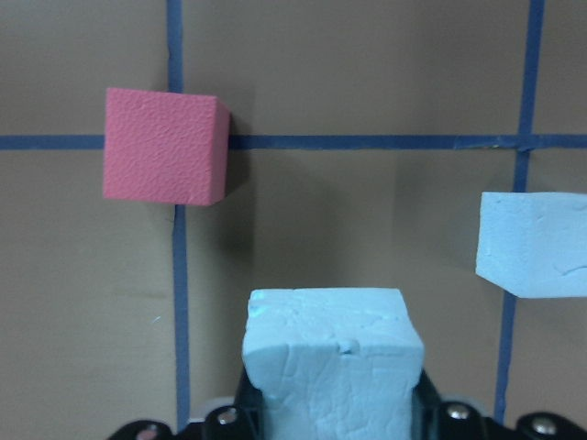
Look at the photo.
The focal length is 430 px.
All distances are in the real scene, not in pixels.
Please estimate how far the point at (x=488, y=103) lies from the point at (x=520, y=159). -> 0.05 metres
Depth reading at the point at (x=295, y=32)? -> 0.29 metres
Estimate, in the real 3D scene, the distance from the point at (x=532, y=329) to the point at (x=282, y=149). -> 0.23 metres
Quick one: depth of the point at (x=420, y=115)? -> 0.30 metres
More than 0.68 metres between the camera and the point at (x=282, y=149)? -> No
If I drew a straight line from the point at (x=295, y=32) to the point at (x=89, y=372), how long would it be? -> 0.28 metres
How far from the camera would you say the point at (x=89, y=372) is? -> 0.31 metres
